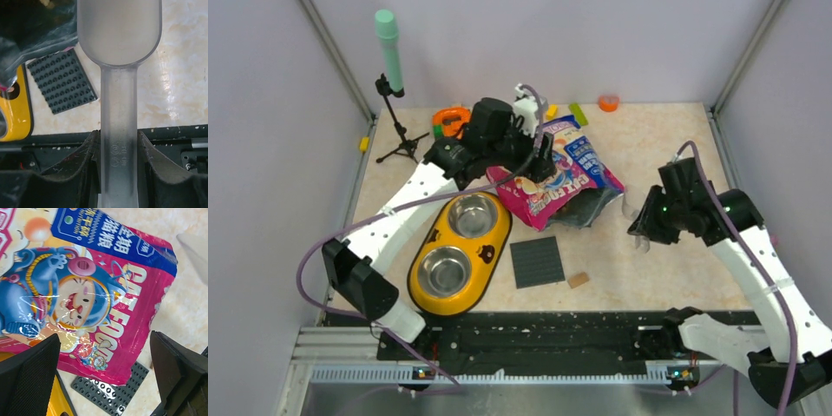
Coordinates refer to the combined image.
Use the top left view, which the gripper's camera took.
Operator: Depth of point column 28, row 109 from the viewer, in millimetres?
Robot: 493 mm
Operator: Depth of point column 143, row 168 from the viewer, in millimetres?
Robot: 81 mm
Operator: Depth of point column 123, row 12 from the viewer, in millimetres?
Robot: 116 mm
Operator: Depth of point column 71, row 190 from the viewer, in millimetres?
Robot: 51 mm
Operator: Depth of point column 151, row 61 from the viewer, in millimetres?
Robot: 322 mm
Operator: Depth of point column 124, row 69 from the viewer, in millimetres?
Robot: 119 mm
